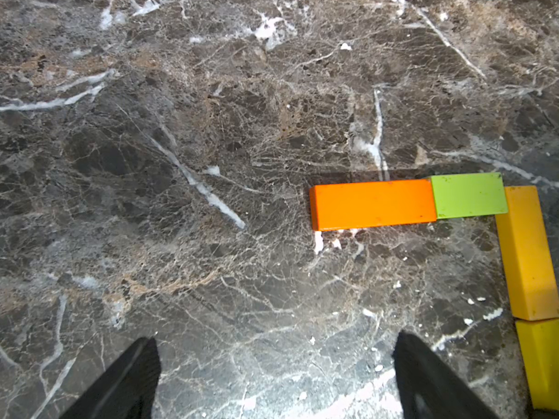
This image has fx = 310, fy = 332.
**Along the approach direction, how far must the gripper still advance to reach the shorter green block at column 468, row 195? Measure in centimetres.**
13.5 cm

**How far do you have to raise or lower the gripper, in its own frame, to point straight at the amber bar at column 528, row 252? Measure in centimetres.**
6.4 cm down

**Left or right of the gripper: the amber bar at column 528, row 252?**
Right

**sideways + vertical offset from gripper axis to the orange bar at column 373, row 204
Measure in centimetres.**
7.1 cm to the right / 2.7 cm down

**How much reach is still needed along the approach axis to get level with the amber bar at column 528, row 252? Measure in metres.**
0.117 m

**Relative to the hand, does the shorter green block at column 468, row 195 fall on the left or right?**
Right

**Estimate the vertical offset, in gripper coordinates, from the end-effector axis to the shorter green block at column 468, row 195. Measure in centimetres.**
2.9 cm down

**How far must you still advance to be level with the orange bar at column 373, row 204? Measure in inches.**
4.7 in

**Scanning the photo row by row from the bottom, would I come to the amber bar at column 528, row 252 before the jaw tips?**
No

